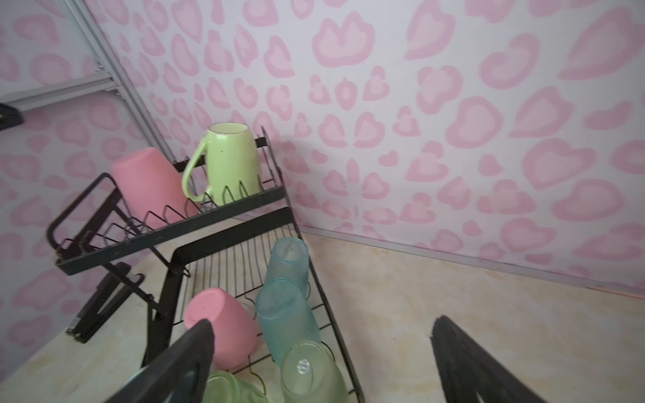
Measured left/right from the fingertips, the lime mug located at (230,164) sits 12 cm to the left.
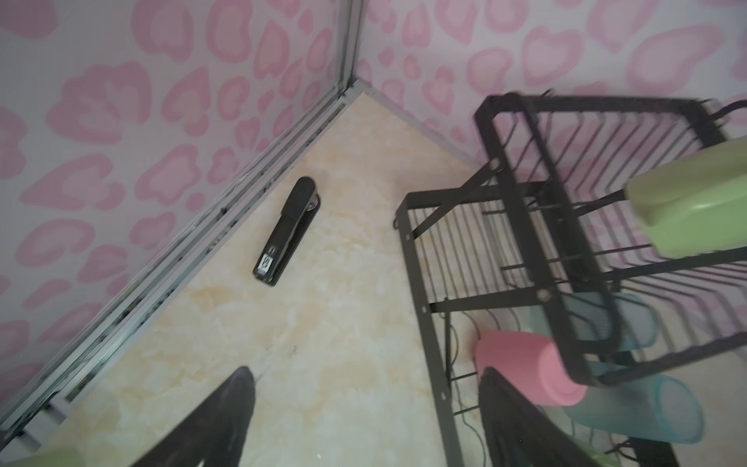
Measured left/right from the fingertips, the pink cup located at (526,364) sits 18 cm to the right.
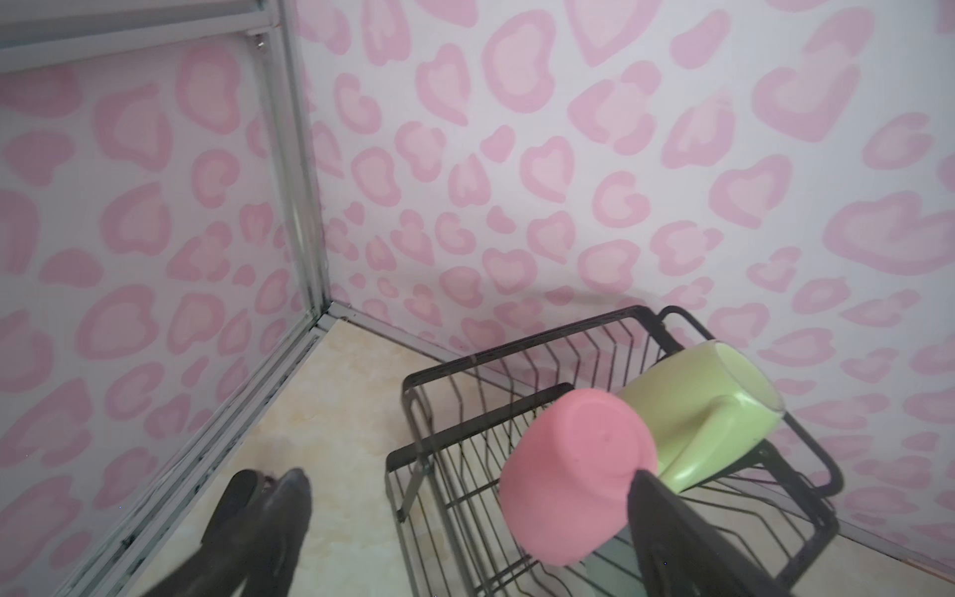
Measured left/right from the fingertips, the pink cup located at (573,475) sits 6 cm to the right.
